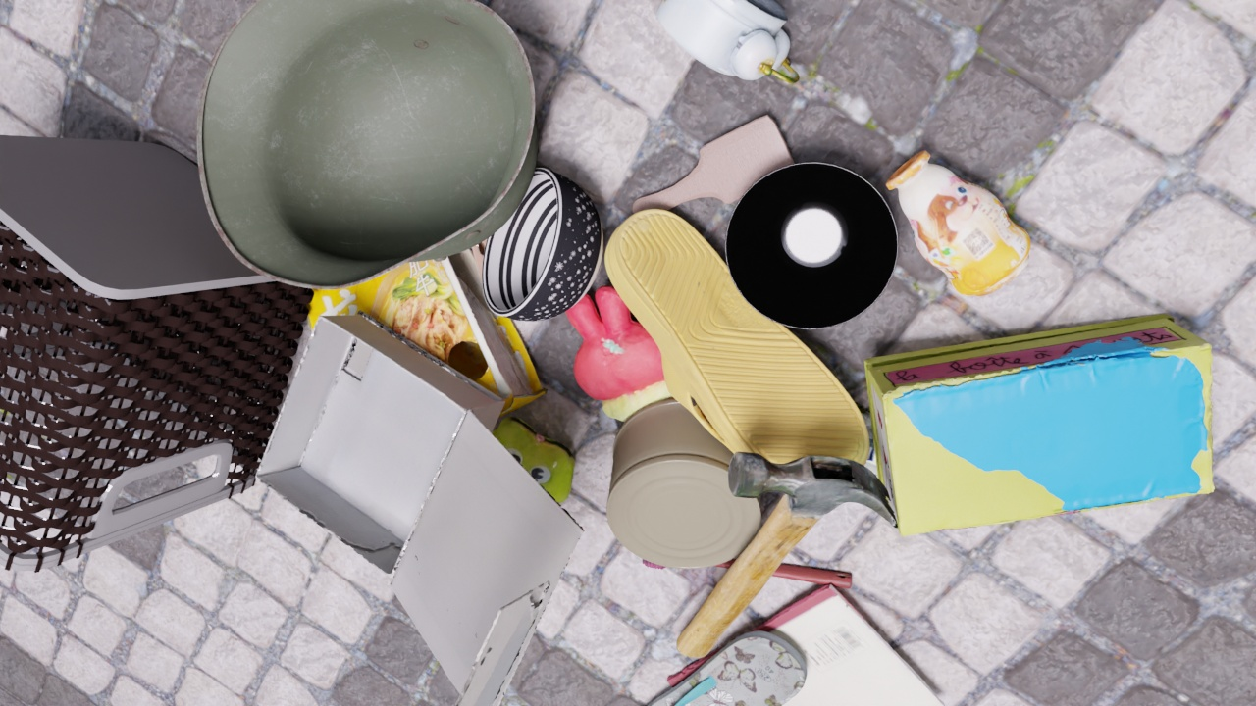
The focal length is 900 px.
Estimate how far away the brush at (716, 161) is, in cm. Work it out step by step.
Opposite edges: (634, 213), (771, 116)
True span parallel to the image plane ≈ 13.1 cm
Apparent span = √((771 - 634)² + (213 - 116)²) = 168 px
Distance from the camera = focal length × true span / apparent span = 900 × 13.1 / 168 = 70.2 cm
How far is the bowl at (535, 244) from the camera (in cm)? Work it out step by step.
Opposite edges: (541, 167), (541, 320)
True span parallel to the image plane ≈ 12.2 cm
Apparent span = 320 - 167 = 153 px
Distance from the camera = focal length × true span / apparent span = 900 × 12.2 / 153 = 71.8 cm
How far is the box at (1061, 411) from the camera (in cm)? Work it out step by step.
Opposite edges: (876, 449), (1211, 398)
True span parallel to the image plane ≈ 24.6 cm
Apparent span = √((1211 - 876)² + (449 - 398)²) = 339 px
Distance from the camera = focal length × true span / apparent span = 900 × 24.6 / 339 = 65.3 cm
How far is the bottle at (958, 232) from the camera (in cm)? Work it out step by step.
Opposite edges: (901, 165), (1010, 280)
True span parallel to the image plane ≈ 11.3 cm
Apparent span = √((1010 - 901)² + (280 - 165)²) = 158 px
Distance from the camera = focal length × true span / apparent span = 900 × 11.3 / 158 = 64.4 cm
